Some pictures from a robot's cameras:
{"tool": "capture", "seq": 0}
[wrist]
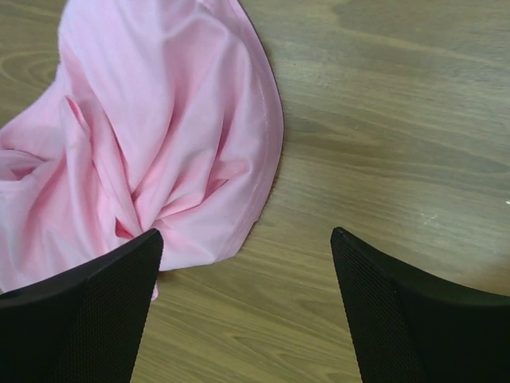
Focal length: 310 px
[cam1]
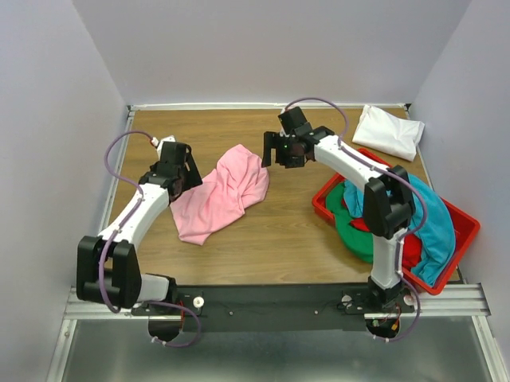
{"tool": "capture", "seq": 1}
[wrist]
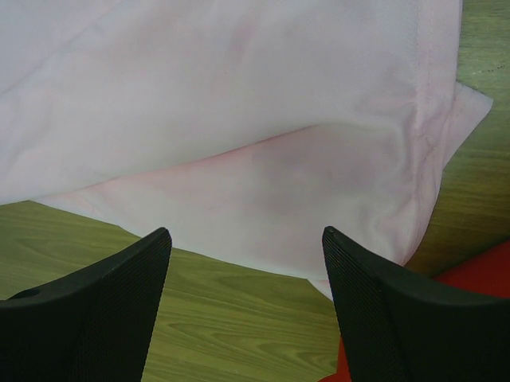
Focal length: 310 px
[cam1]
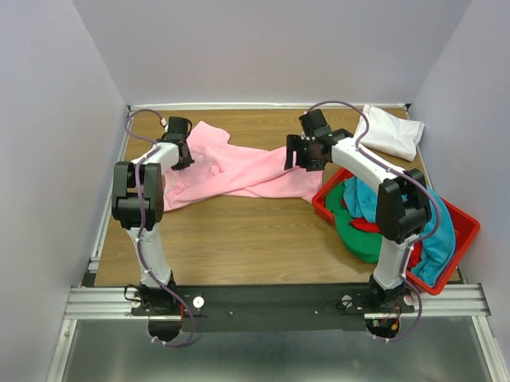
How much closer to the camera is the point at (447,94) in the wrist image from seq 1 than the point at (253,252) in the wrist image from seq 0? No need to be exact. 8 centimeters
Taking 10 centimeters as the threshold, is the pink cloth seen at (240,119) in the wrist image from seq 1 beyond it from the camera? Yep
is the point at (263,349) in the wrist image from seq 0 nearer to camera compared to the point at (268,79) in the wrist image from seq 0 Nope
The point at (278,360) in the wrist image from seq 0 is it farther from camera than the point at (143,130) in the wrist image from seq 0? Yep
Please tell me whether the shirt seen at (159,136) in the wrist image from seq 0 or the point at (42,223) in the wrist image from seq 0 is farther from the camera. The point at (42,223) in the wrist image from seq 0
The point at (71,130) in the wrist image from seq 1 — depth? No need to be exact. 25 centimeters
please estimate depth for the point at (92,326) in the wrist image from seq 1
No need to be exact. 8 centimeters
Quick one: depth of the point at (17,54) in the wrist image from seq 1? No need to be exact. 24 centimeters
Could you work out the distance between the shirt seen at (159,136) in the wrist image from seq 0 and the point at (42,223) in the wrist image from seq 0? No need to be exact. 15 centimeters
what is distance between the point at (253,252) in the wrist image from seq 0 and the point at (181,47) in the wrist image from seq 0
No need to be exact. 16 centimeters
